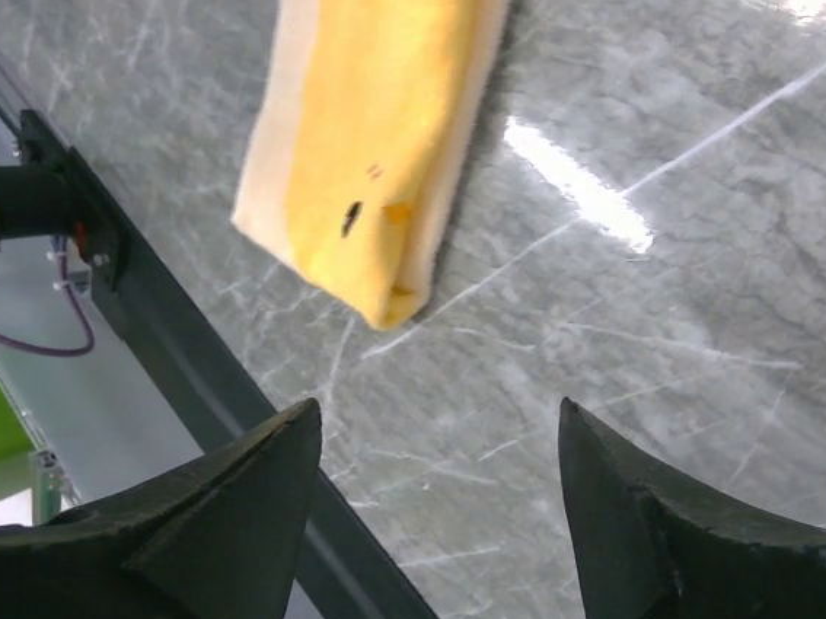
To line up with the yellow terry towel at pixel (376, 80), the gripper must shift left.
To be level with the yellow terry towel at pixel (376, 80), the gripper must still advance 0.170 m.
